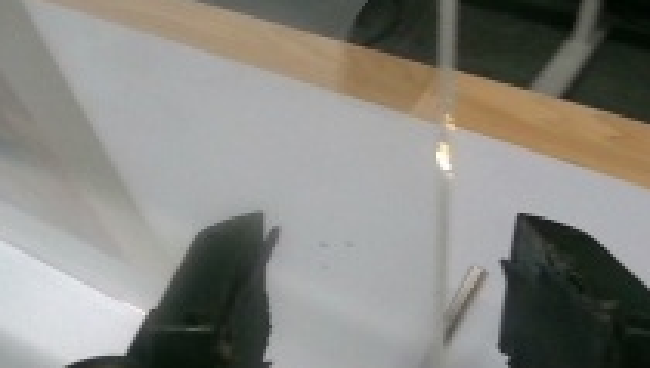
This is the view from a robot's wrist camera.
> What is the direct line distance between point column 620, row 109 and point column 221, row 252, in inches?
64.2 inches
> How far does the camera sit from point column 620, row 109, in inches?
61.3 inches
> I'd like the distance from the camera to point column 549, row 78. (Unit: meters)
1.593 meters
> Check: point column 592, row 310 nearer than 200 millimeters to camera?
Yes
